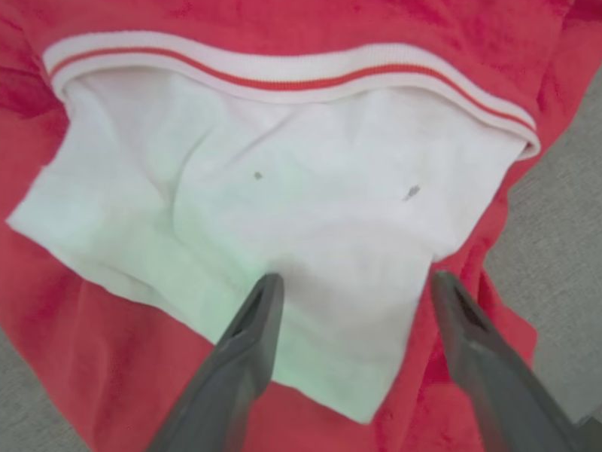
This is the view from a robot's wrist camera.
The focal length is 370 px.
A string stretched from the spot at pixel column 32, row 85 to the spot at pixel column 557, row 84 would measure 19.3 centimetres.
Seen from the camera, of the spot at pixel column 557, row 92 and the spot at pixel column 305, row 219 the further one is the spot at pixel column 557, row 92.
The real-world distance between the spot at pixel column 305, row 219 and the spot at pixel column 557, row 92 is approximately 12.3 centimetres.
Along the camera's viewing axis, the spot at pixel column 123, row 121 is 12.3 centimetres out.
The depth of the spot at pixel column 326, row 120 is 12.4 centimetres.
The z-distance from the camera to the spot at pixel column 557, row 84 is 14.0 centimetres.
